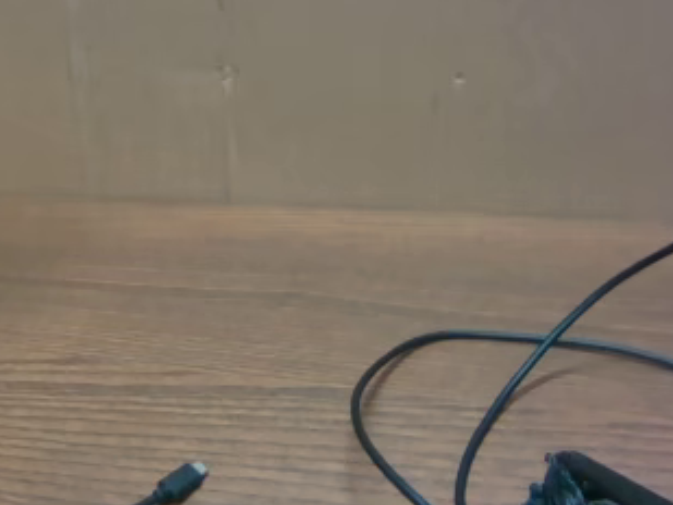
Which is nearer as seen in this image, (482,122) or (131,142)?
(482,122)

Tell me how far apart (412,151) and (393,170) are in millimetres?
24

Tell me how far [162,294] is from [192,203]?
0.165 m

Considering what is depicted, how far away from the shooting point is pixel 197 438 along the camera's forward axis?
370mm

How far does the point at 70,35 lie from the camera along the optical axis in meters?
0.598

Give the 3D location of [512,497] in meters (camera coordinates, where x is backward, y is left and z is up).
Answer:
(-0.347, -0.078, -0.111)

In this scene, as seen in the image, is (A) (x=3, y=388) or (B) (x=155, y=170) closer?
(A) (x=3, y=388)

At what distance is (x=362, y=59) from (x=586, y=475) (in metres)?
0.524

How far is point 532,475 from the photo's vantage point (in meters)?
0.361

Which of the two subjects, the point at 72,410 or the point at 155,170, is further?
the point at 155,170

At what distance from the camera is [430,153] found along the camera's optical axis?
612 mm

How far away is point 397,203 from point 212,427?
31.2 cm

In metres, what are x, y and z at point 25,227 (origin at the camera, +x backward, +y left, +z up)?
(-0.601, 0.281, 0.022)

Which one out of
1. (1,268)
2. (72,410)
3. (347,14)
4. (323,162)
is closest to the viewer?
(72,410)

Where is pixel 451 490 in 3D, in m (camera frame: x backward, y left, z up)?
(-0.349, -0.051, -0.111)

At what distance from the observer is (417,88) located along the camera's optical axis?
0.590 m

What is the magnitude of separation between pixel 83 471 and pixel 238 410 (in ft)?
0.294

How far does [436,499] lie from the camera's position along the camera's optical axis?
34.4cm

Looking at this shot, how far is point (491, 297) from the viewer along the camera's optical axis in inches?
19.89

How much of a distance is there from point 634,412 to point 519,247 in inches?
7.46

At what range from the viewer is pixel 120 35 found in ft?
1.951

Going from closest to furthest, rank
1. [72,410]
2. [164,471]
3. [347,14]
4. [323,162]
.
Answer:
[164,471] < [72,410] < [347,14] < [323,162]

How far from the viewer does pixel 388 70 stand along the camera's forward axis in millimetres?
586
